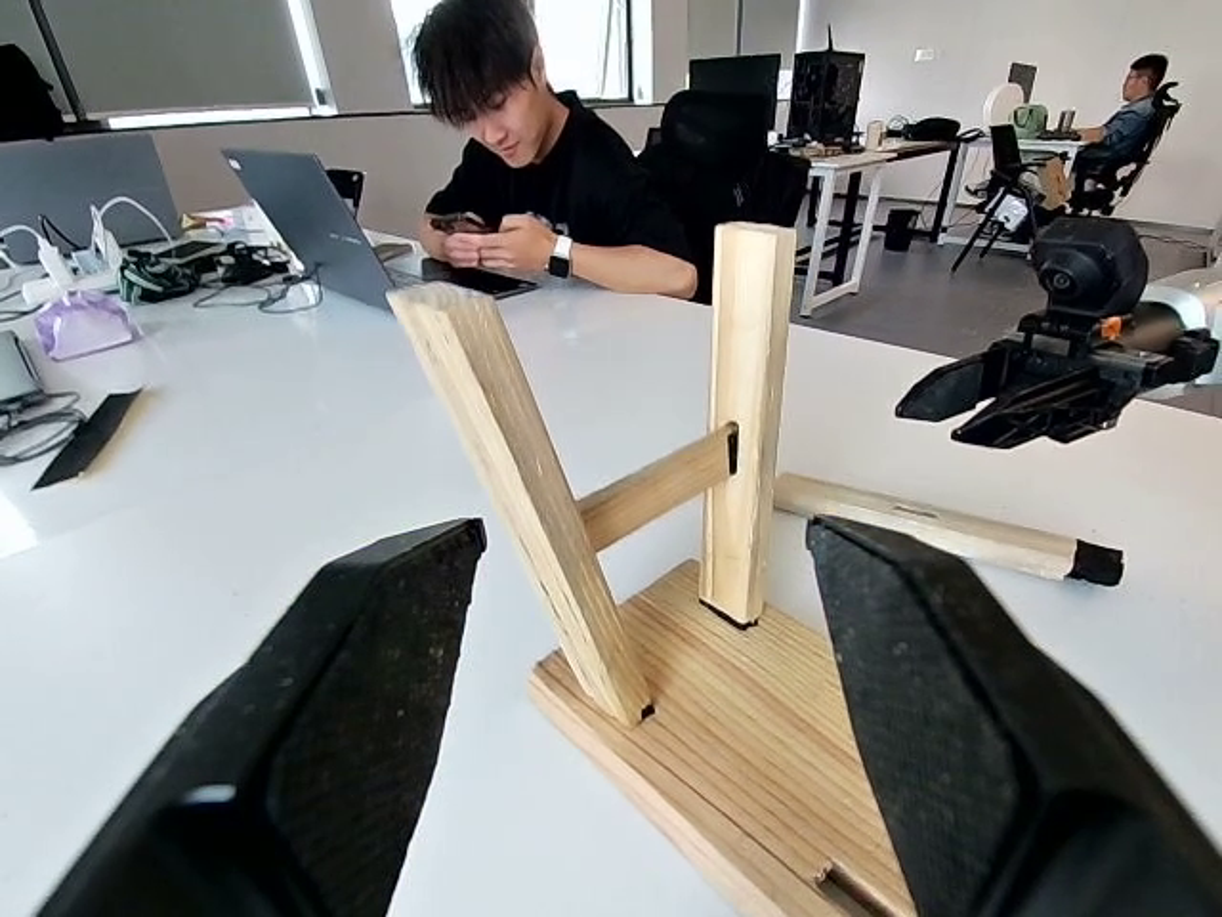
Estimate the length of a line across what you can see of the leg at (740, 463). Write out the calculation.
Real size ≈ 20.3 cm
Edge pixels: (729, 618), (757, 226)
Size in the image = √((757 − 729)² + (618 − 226)²) = 393 px
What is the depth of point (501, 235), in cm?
89.2
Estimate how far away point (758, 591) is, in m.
0.322
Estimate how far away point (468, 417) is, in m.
0.198
